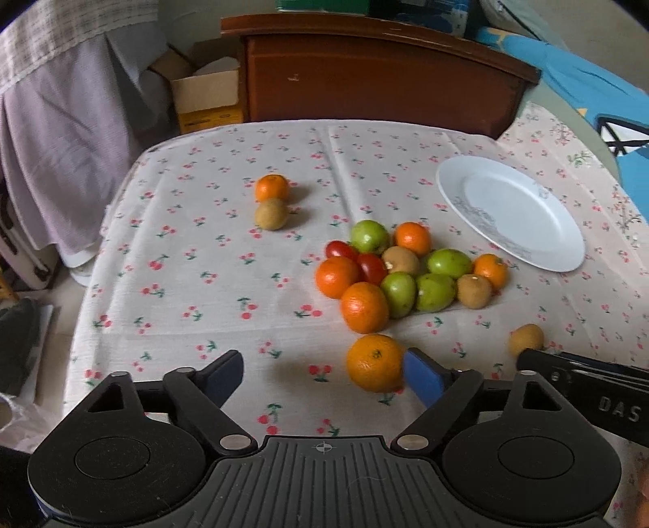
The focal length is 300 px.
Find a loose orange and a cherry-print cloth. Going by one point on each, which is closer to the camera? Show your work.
Loose orange: at (375, 362), depth ≈ 15.7 cm
Cherry-print cloth: at (203, 284), depth ≈ 21.2 cm
Comparison: 15.7 < 21.2
Answer: loose orange
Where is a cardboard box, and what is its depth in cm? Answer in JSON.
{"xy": [207, 93], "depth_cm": 44.0}
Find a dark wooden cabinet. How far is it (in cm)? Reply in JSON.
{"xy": [365, 77], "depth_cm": 35.6}
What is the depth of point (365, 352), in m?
0.161
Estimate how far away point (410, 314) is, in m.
0.206
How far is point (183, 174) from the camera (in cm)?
30.4
